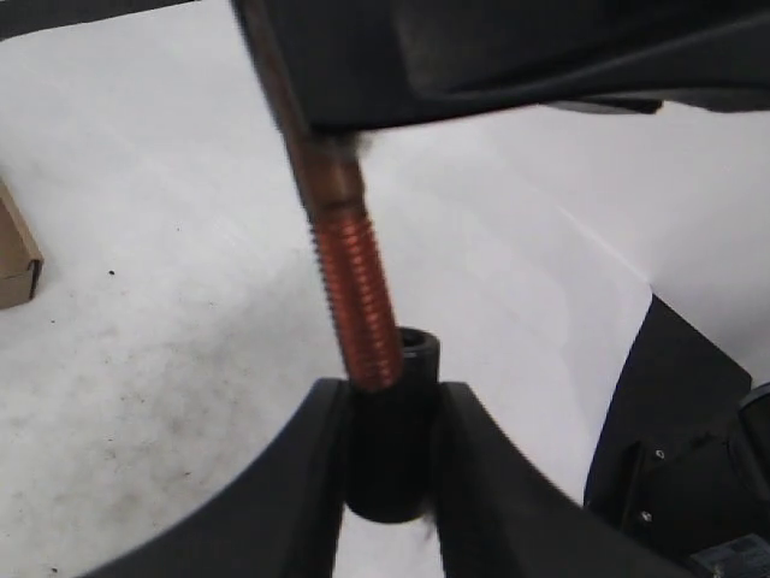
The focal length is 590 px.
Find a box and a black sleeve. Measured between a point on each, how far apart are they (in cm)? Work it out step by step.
Box: at (15, 259), depth ≈ 35.6 cm
Black sleeve: at (394, 473), depth ≈ 11.0 cm
Offset across the image ≈ 22.5 cm
Depth offset = 35.6 - 11.0 = 24.6 cm
Distance = sqrt(offset across the image^2 + depth offset^2) = sqrt(22.5^2 + 24.6^2) = 33.3 cm
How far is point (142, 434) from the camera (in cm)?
34.8
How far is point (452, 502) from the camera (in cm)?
9.4
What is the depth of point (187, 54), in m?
0.577
